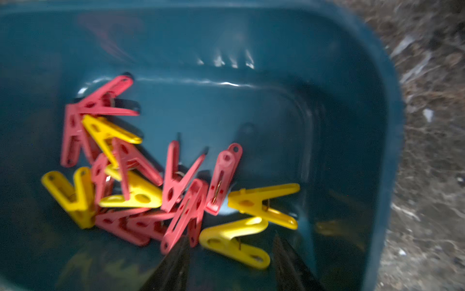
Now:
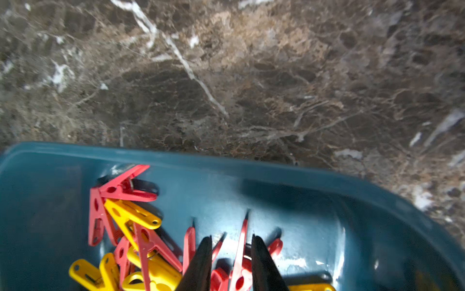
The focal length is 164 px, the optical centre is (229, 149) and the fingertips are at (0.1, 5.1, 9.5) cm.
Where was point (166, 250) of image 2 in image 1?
[146, 163]
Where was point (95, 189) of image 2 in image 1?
[72, 105]
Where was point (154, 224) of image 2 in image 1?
[134, 139]
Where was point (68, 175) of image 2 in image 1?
[46, 88]
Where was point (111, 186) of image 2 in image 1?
[90, 101]
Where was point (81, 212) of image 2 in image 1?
[54, 130]
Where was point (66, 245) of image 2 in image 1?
[37, 168]
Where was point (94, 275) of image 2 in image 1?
[68, 191]
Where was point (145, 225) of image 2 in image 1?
[125, 138]
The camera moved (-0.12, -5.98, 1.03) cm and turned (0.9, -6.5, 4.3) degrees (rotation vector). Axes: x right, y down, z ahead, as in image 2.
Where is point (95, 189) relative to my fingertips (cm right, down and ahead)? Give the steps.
Match in image 1: (72, 105)
Lens distortion: small
Without the rotation = (72, 105) rotated by (-0.9, 6.5, -4.3) degrees = (102, 122)
Shift in y = 122 - 189 = -67 px
Pixels from centre = 122 - 149 = -27 px
Depth = (focal length * move down - pixels from centre * move ahead) / shift = (164 * (-5.98) - (-27) * 1.03) / (-67) = (-980.72 - (-27.81)) / (-67) = -952.91 / (-67) = 14.2 cm
Right of the camera ~ -11.7 cm
Down from the camera ~ 3.3 cm
From the fingertips = (right, down, depth) - fingertips = (-11.7, 3.3, 14.2) - (0.1, 5.1, 9.5) = (-11.8, -1.8, 4.7) cm
Would closing now pinch that exact spot? no
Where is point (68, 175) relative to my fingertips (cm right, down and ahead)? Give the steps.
Match in image 1: (46, 88)
Lens distortion: small, but non-square pixels can throw off triangulation
Estimated depth ~ 13.8 cm
Right of the camera ~ -13.7 cm
Down from the camera ~ 2.1 cm
From the fingertips = (right, down, depth) - fingertips = (-13.7, 2.1, 13.8) - (0.1, 5.1, 9.5) = (-13.8, -3.0, 4.3) cm
Would closing now pinch that exact spot? no
